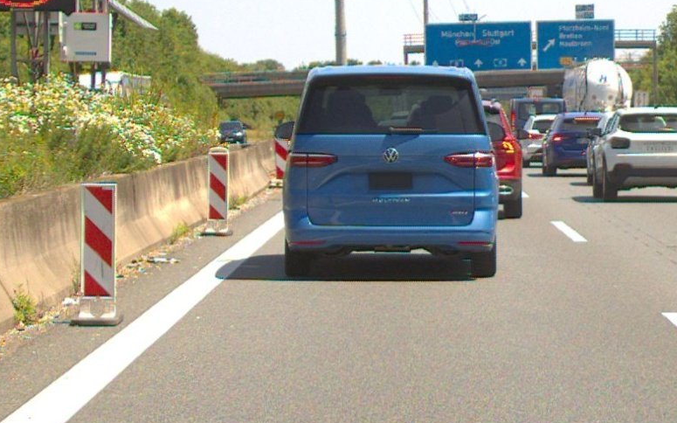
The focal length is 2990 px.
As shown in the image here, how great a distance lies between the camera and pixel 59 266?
22.5 meters

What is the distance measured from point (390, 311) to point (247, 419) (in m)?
7.35

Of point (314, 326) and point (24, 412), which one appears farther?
point (314, 326)

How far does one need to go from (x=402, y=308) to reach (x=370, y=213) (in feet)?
11.4

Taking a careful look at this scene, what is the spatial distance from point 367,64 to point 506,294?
339 cm

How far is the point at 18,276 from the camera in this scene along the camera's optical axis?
67.1 feet

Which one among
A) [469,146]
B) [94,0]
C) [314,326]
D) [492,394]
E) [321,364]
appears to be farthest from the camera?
[94,0]

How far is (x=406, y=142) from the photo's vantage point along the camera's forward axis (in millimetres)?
25697

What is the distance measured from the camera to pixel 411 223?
25.7 metres

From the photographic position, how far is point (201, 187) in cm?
3660

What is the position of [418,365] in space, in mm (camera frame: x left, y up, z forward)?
(-475, -898, 17624)

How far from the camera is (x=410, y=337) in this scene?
64.8ft

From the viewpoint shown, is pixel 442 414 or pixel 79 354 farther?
pixel 79 354

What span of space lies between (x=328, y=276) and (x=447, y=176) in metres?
1.46

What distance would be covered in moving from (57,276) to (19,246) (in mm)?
1442

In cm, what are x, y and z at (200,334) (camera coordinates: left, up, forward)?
(93, -82, 2012)

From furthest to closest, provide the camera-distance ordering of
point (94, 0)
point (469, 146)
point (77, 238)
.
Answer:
point (94, 0) > point (469, 146) > point (77, 238)

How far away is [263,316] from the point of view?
21.4m

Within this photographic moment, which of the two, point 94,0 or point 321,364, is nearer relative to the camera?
point 321,364

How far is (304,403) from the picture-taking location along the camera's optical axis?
50.0ft

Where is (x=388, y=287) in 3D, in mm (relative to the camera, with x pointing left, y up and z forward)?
(-414, -623, 24997)

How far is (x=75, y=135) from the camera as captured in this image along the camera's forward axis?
29.6 metres

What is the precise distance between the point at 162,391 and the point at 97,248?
9.10 meters
